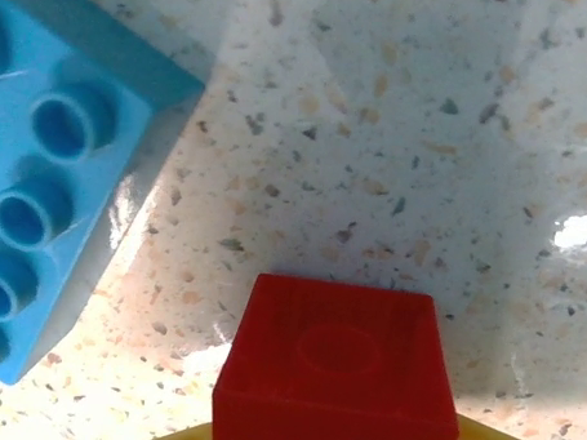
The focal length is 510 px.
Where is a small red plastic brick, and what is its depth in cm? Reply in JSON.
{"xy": [337, 423], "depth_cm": 6.3}
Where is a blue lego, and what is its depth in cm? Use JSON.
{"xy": [35, 97], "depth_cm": 6.7}
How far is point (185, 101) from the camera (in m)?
0.076
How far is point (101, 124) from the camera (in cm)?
6.4
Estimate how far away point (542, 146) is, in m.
0.077
